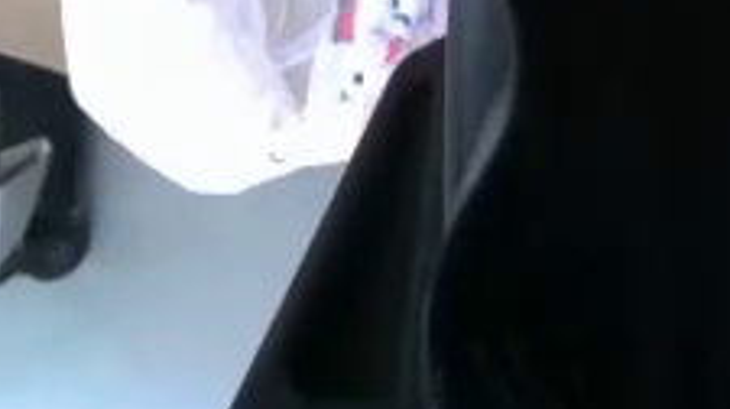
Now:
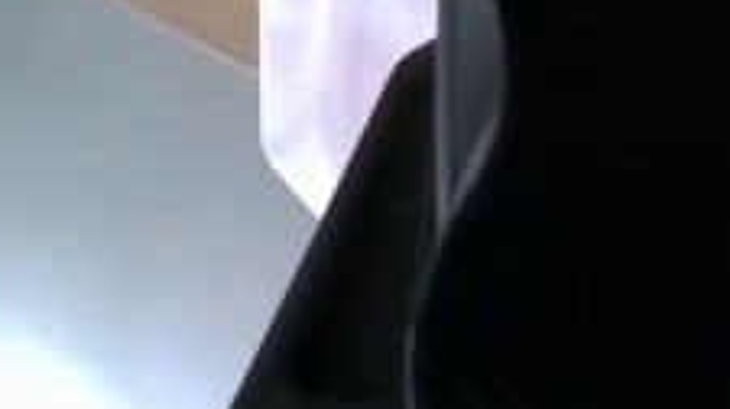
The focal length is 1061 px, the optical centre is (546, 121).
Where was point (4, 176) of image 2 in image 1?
[158, 340]
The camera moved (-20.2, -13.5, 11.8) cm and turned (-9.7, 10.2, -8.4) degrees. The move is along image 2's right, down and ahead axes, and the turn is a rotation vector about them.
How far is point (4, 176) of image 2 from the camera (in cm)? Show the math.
In image 1: (158, 340)
Lens distortion: small
Corrected for the turn = (158, 340) rotated by (9.7, -10.2, 8.4) degrees = (-82, 91)
Parallax in x = -82 - 4 = -86 px
Pixels from centre = -82 - 546 = -628 px
Depth = (focal length × move right - pixels from centre × move ahead) / parallax = (1061 × (-20.2) - (-628) × 11.8) / (-86) = (-21432.2 - (-7410.4)) / (-86) = -14021.8 / (-86) = 163.0 cm
